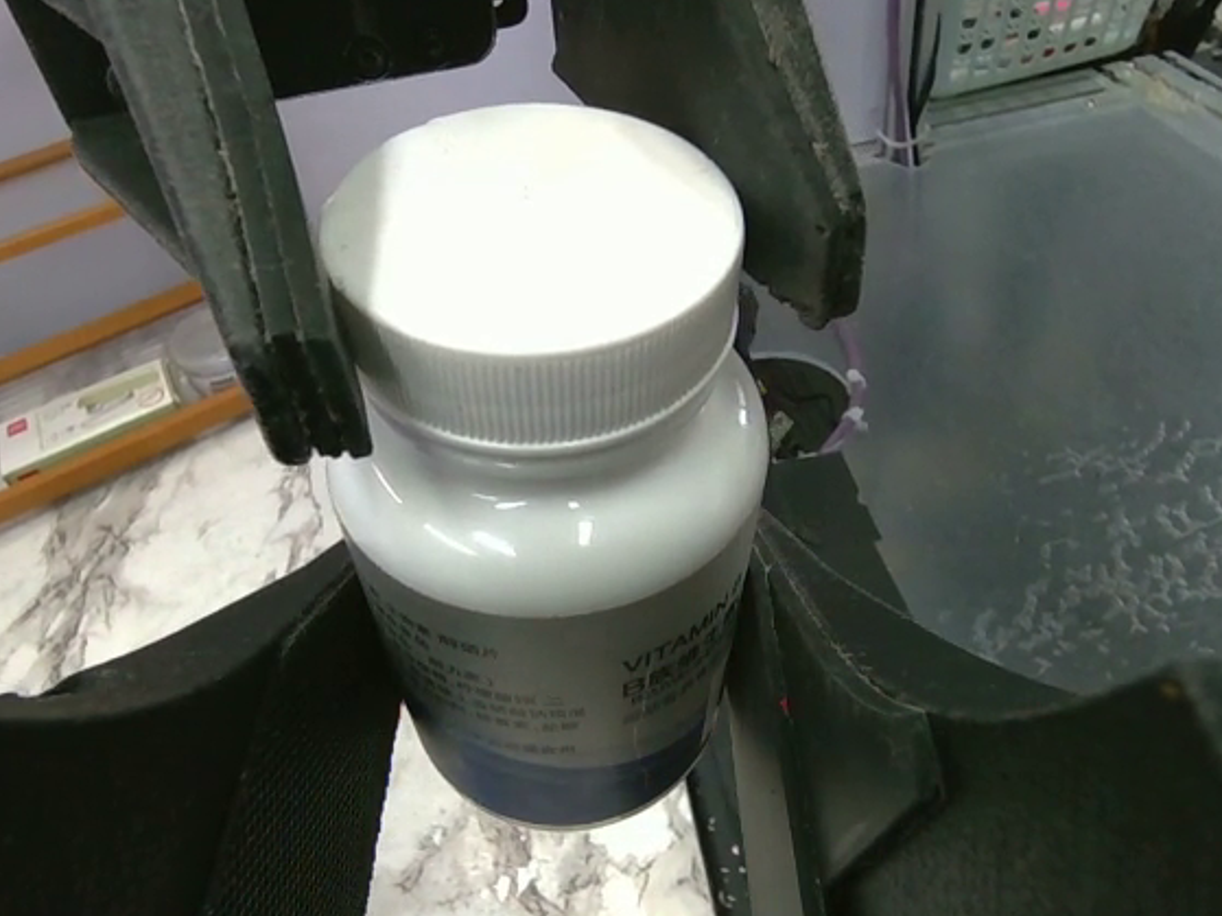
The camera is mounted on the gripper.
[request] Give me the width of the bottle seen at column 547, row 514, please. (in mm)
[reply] 47mm
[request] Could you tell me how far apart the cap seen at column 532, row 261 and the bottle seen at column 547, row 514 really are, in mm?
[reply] 24mm
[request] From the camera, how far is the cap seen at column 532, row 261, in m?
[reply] 0.073m
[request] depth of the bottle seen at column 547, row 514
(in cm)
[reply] 8.1cm
